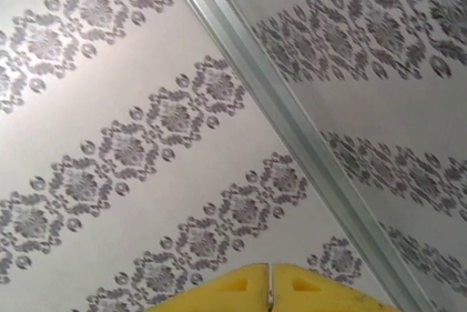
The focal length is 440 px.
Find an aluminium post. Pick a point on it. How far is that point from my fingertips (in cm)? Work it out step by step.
Where the fingertips would meet: pixel (271, 286), depth ≈ 9.3 cm
Aluminium post: pixel (246, 72), depth ≈ 47.4 cm
Ahead = object depth - fingertip depth = 47.4 - 9.3 = 38.1 cm
Right of the fingertips ≈ -2.4 cm
Down from the fingertips ≈ -8.8 cm
Straight-line distance = √(ahead² + right² + down²) = √(38.1² + (-2.4)² + (-8.8)²) = 39.2 cm
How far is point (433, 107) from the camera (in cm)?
27.2
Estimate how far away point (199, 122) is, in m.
0.482
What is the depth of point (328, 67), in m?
0.359
